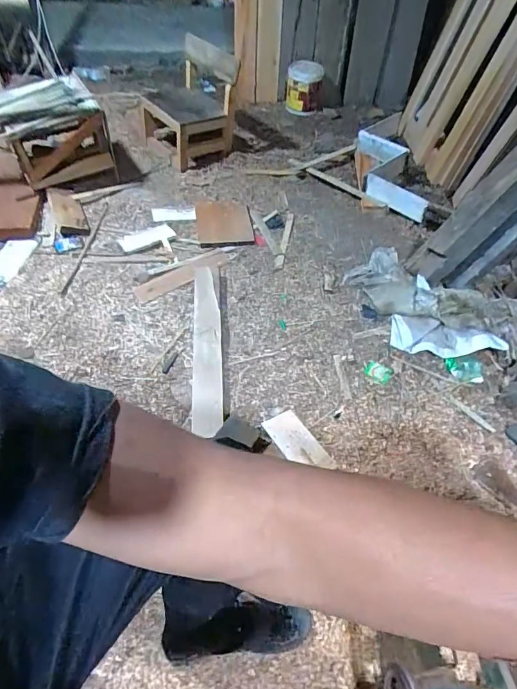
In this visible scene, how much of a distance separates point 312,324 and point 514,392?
58.3 cm

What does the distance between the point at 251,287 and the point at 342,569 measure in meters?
1.277

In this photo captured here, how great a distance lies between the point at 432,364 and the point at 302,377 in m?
0.379

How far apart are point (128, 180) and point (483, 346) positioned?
147.4 cm

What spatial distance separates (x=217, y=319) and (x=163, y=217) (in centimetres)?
62.1

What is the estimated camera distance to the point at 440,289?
1.358 metres

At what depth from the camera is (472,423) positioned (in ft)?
3.644

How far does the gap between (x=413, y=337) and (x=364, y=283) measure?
10.44 inches

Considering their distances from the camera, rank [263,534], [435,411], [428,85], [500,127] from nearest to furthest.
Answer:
[263,534], [435,411], [500,127], [428,85]

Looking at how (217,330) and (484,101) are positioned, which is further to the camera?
(484,101)

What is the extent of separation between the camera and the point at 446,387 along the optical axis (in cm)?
118.0

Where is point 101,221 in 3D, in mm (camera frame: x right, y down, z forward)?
(-607, -473, 1641)

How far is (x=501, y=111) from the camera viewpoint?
1.623 meters

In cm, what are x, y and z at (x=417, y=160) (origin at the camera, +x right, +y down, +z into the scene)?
(72.6, -84.4, 194.8)

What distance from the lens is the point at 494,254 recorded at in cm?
129.2

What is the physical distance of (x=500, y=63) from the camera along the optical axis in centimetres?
154.7

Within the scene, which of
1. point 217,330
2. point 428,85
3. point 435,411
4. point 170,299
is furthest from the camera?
point 428,85

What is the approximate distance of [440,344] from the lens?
125.7 cm

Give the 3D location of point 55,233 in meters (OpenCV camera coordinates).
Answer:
(-0.736, -0.403, 1.544)

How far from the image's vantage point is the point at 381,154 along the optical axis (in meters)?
2.093

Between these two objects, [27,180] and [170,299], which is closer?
[170,299]

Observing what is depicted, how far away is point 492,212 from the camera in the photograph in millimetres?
1184
